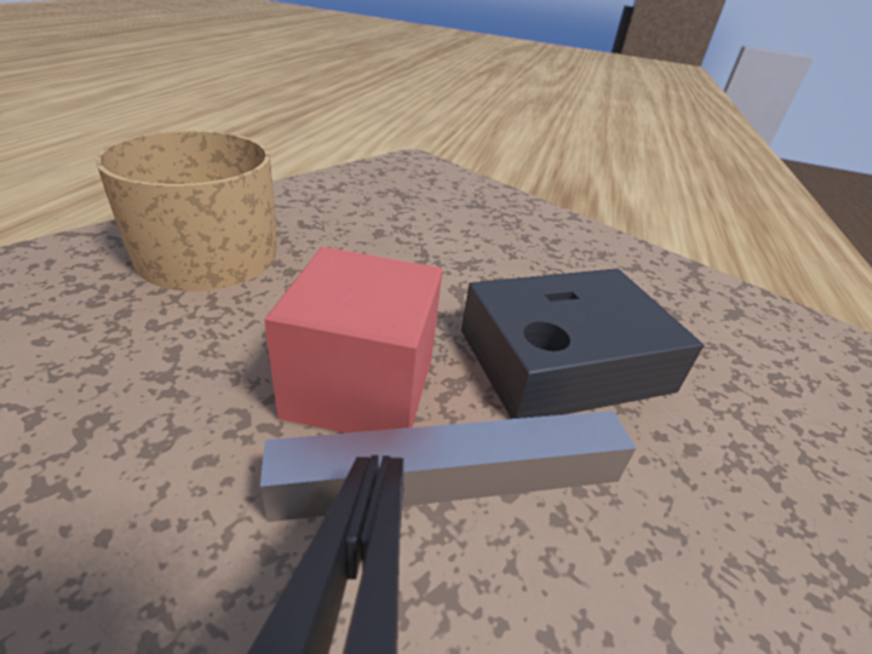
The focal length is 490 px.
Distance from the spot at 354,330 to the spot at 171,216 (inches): 4
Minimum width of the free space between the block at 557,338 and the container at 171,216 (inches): 4
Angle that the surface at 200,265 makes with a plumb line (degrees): 4
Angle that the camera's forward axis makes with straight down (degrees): 53
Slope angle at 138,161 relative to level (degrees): 90
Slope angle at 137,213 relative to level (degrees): 89
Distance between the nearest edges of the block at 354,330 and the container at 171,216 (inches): 2
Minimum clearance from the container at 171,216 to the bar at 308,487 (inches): 4
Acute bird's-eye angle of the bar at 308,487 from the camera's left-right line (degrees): 11
